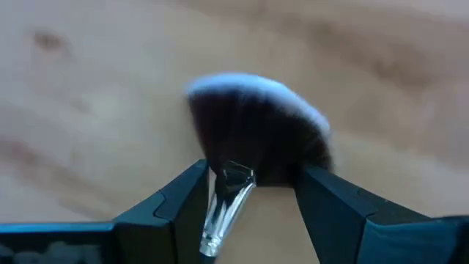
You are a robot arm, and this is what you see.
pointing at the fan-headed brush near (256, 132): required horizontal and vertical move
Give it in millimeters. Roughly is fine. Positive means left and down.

[0, -17]

